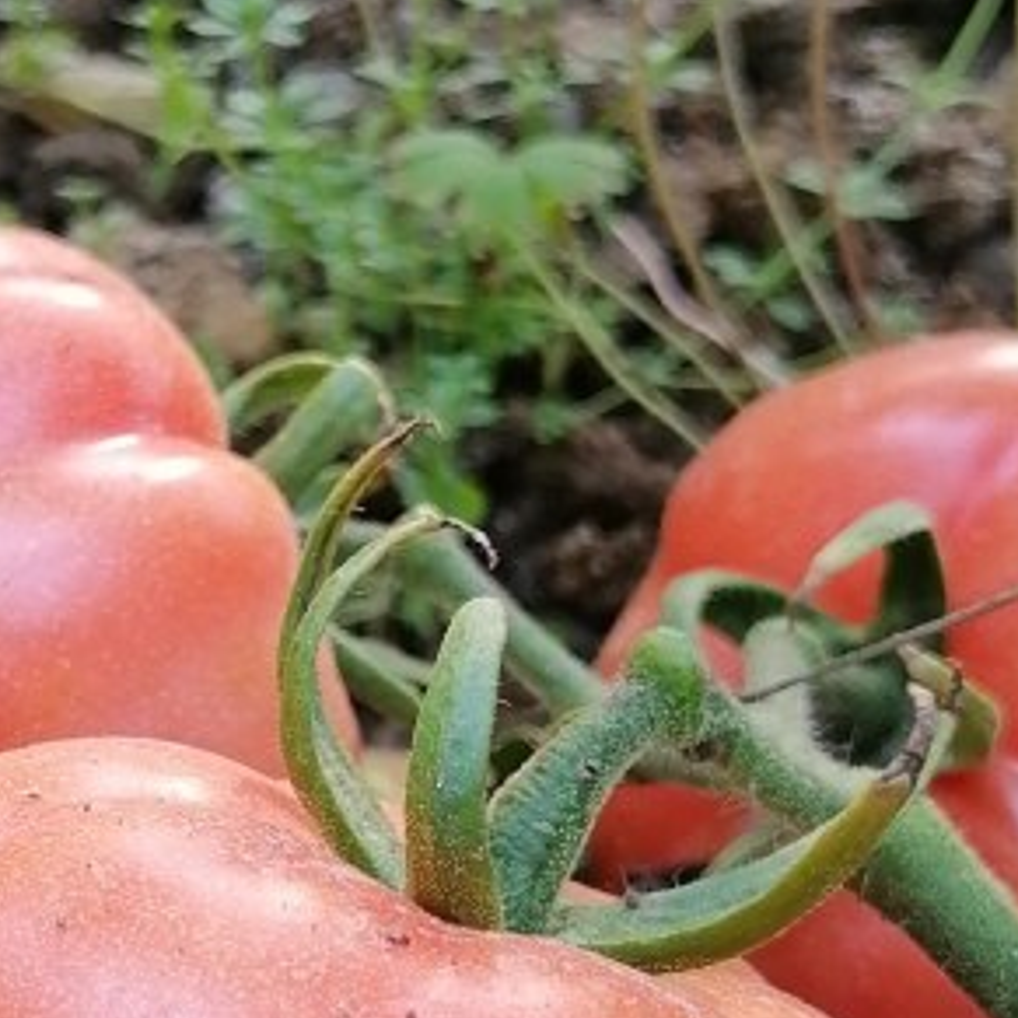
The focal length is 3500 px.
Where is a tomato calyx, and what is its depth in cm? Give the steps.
Position in the image: (557, 774)
Edges: (281, 655), (848, 879)
Size in the image = sqrt((848 - 281)^2 + (879 - 655)^2) = 610 px
True size ≈ 3.9 cm
Distance = focal length * true size / size in the image = 3500 * 3.9 / 610 = 22.4 cm
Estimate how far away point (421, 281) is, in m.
0.37
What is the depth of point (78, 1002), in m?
0.21
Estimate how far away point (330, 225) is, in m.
0.37
